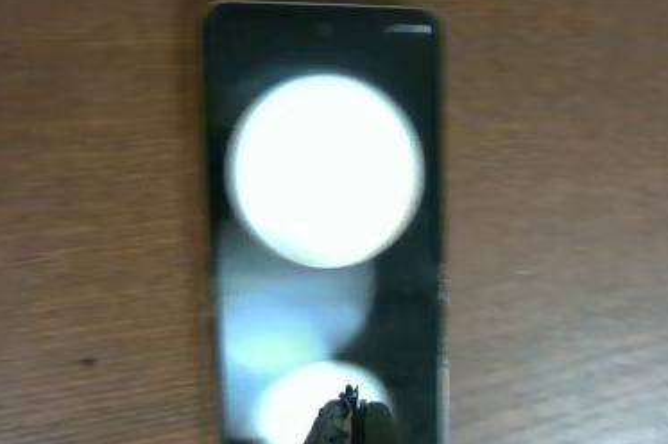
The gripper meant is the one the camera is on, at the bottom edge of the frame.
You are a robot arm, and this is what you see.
What's the distance between the gripper's fingertips and the phone seen at x=323, y=70? Answer in a sentence.
=> The gap between the jaw tips and the phone seen at x=323, y=70 is about 111mm.
